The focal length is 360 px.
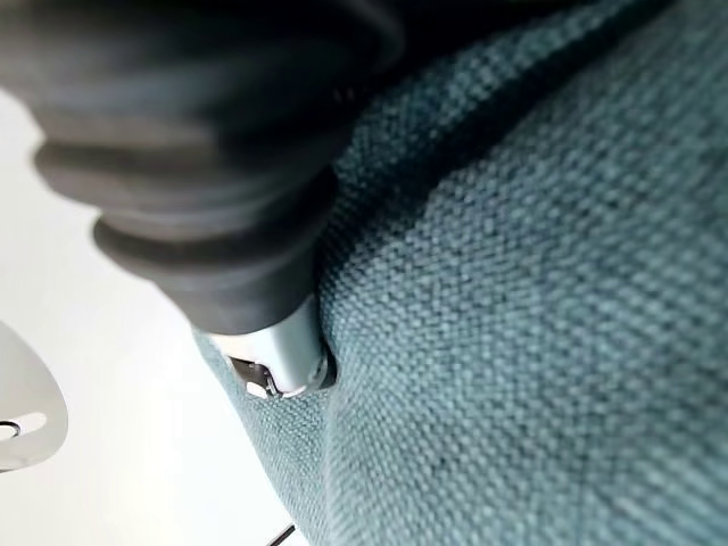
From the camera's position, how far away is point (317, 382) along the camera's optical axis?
83 mm

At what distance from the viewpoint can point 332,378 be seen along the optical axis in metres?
0.087

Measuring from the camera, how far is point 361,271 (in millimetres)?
67

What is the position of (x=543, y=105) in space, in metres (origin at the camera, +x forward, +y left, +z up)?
(0.049, -0.026, 0.025)

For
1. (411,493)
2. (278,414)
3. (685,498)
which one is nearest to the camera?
(685,498)

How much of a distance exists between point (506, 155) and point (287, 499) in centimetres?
13.6

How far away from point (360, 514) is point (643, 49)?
0.086 m

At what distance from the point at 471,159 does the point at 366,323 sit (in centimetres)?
3.3

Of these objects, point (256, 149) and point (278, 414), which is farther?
point (278, 414)

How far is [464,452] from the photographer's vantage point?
0.188ft

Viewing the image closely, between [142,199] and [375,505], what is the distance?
6.6 cm

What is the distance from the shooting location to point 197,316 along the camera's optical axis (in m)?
0.067

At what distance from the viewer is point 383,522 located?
0.067 m

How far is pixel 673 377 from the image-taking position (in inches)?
1.58

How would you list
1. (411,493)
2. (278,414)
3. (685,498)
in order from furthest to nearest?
1. (278,414)
2. (411,493)
3. (685,498)

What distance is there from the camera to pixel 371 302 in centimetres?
6.6

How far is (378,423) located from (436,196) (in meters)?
0.043

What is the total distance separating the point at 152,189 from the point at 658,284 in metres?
0.063

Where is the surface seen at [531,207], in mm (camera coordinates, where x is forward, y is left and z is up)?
(51, -26, 12)

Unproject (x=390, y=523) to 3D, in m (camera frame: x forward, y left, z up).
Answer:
(0.066, -0.008, -0.042)

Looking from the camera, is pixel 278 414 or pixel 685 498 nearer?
pixel 685 498

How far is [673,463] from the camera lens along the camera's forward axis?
0.039 m

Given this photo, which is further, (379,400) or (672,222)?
(379,400)
